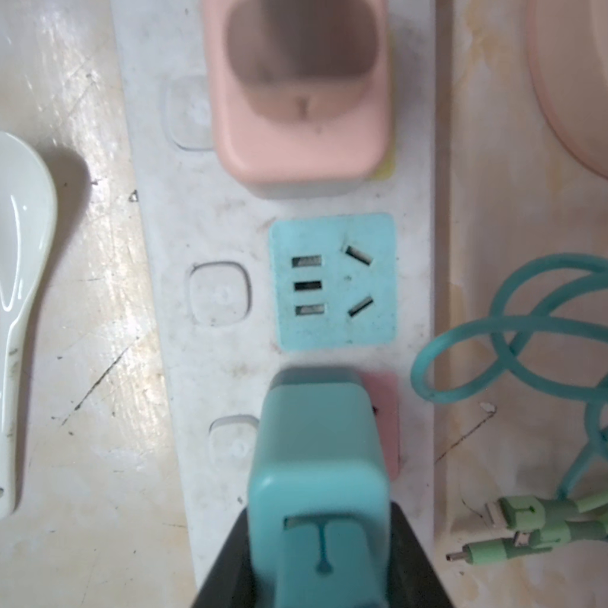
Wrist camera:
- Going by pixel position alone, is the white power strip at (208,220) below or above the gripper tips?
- above
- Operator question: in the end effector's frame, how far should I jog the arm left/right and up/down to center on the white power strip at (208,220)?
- 1.1 inches left and 2.3 inches up
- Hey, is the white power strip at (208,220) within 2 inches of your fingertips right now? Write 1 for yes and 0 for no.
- 0
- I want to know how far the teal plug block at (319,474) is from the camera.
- 2.9 inches
